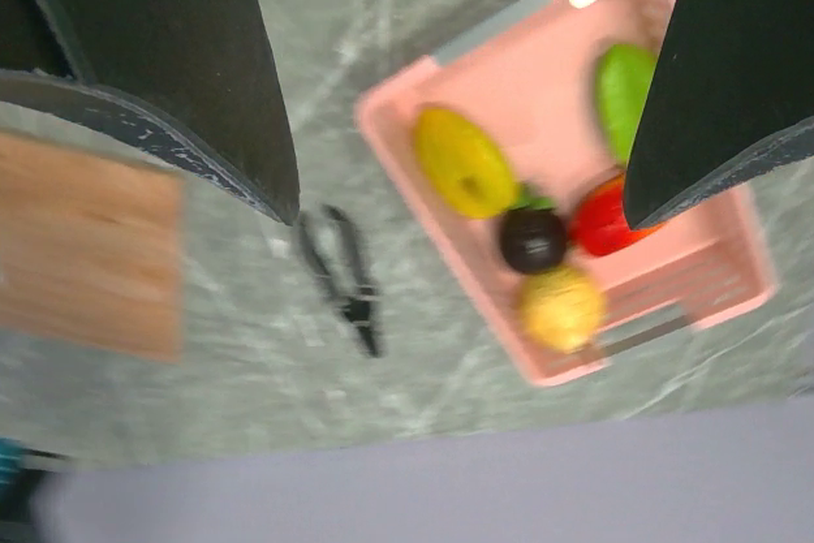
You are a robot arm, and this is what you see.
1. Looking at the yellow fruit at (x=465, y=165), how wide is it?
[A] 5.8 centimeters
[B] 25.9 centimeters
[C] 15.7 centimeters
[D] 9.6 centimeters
[A] 5.8 centimeters
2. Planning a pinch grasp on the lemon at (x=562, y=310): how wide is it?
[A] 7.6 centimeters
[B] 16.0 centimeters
[A] 7.6 centimeters
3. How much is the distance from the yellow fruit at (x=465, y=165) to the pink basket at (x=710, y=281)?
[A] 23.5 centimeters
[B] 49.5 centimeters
[A] 23.5 centimeters
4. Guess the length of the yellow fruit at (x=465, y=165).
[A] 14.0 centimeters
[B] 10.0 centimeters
[B] 10.0 centimeters
